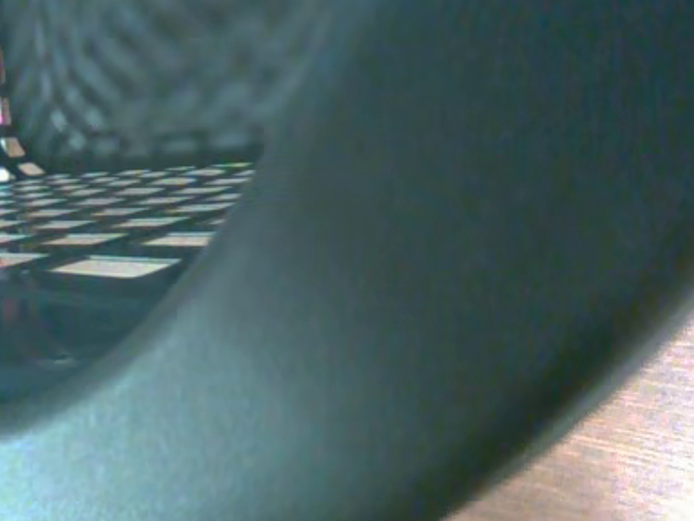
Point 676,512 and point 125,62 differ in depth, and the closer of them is point 676,512.
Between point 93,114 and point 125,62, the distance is forty-six millimetres.
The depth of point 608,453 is three hundred three millimetres.
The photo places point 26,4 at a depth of three hundred seventy-eight millimetres.
